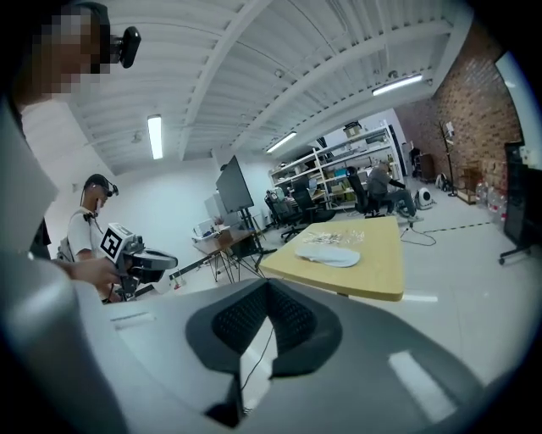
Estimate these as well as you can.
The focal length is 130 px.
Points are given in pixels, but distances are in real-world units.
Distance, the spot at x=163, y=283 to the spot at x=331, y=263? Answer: around 2.917 m
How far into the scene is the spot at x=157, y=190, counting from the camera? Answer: around 2.289 m
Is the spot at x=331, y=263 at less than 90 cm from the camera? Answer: yes
